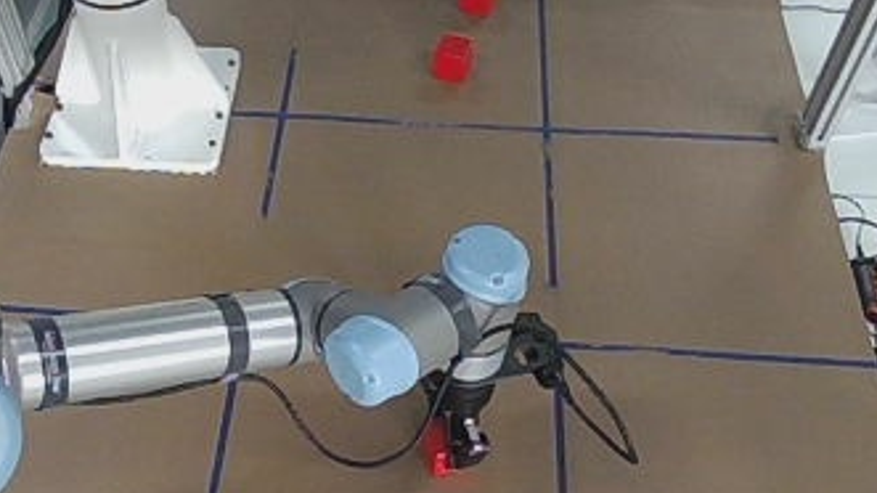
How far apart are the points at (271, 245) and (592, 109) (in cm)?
54.7
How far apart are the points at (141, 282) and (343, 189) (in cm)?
31.4
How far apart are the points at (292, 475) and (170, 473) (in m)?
0.14
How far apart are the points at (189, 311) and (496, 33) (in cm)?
96.4
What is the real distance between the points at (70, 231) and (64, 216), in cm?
2.9
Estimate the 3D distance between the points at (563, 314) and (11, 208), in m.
0.77
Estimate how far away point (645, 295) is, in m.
1.29
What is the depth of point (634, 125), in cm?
147.4
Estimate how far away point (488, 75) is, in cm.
153.5
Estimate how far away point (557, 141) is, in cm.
145.2
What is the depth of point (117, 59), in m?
1.34
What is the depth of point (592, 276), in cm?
130.4
